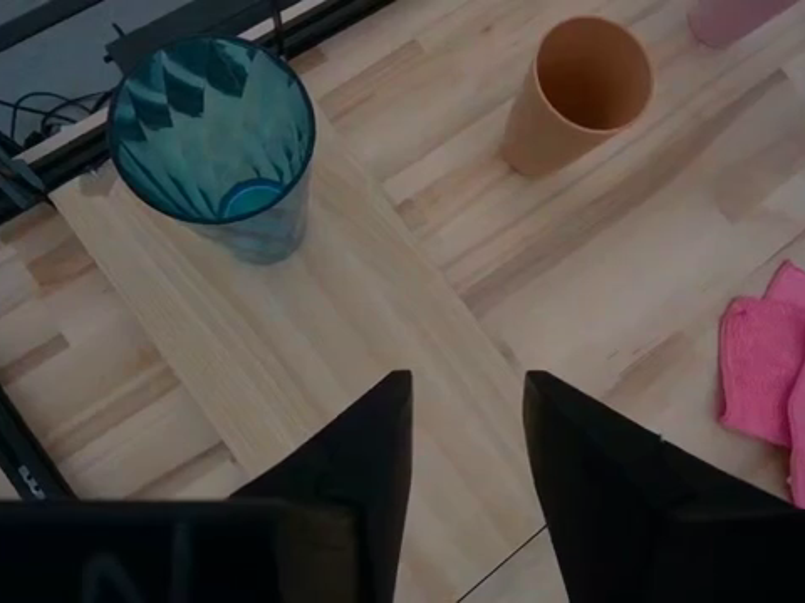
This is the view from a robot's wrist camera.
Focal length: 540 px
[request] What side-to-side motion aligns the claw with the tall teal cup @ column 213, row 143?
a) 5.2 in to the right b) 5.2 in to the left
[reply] b)
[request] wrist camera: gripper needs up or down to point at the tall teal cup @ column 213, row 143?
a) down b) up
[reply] b)
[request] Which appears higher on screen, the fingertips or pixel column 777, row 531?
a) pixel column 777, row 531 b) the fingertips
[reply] b)
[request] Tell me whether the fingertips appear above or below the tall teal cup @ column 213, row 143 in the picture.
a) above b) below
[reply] b)
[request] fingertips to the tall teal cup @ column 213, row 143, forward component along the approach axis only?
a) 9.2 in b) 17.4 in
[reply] a)
